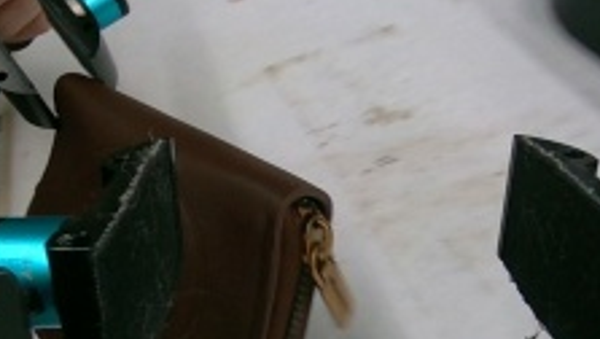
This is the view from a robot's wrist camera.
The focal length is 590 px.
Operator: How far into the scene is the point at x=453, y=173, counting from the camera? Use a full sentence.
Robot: The point at x=453, y=173 appears at a camera distance of 9.3 inches.
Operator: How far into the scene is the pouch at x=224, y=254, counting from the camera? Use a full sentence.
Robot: The pouch at x=224, y=254 appears at a camera distance of 6.0 inches.
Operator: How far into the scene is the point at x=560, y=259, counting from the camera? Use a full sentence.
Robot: The point at x=560, y=259 appears at a camera distance of 3.6 inches.
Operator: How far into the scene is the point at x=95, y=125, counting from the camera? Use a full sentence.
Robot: The point at x=95, y=125 appears at a camera distance of 7.3 inches.
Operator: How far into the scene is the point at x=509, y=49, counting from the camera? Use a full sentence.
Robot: The point at x=509, y=49 appears at a camera distance of 11.6 inches.
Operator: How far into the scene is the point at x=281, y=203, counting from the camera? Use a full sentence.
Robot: The point at x=281, y=203 appears at a camera distance of 5.7 inches.
